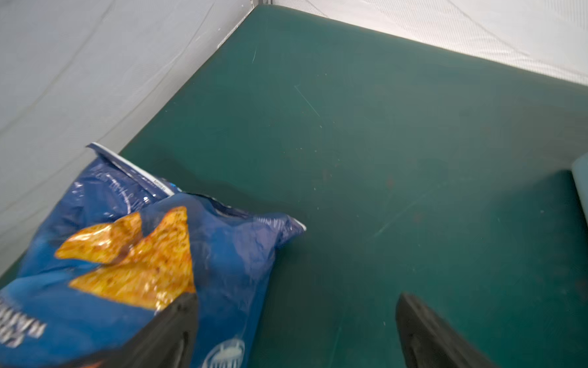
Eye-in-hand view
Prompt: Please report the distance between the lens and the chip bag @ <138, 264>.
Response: Roughly 10.9 cm.

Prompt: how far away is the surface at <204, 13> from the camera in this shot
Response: Roughly 30.6 cm.

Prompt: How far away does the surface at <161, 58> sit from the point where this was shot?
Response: Roughly 26.7 cm.

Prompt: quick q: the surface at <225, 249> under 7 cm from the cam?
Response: No.

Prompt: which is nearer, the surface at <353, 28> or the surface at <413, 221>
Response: The surface at <413, 221>.

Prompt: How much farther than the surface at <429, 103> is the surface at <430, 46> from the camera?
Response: Roughly 6.6 cm.

